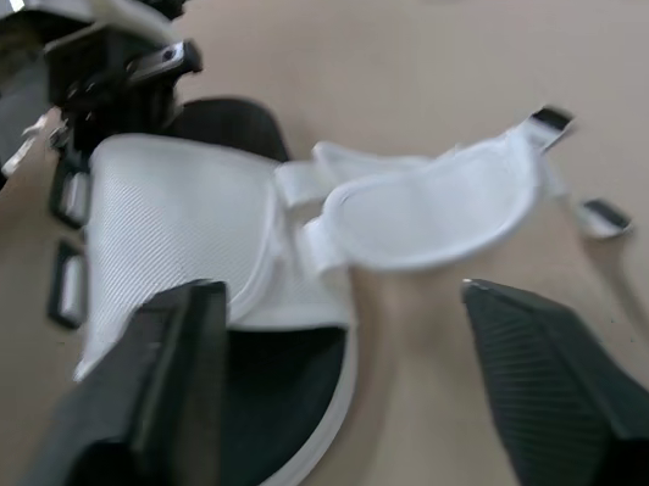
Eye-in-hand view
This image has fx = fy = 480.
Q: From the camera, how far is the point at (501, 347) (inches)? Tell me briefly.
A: Relative to the camera, the point at (501, 347) sits at a depth of 3.4 inches.
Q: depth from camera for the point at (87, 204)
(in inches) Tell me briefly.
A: The point at (87, 204) is at a depth of 7.8 inches.
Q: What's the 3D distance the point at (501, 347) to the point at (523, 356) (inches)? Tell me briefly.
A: Measured in 3D, the distance from the point at (501, 347) to the point at (523, 356) is 0.4 inches.
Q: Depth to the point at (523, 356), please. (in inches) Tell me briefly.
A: The camera is separated from the point at (523, 356) by 3.1 inches.
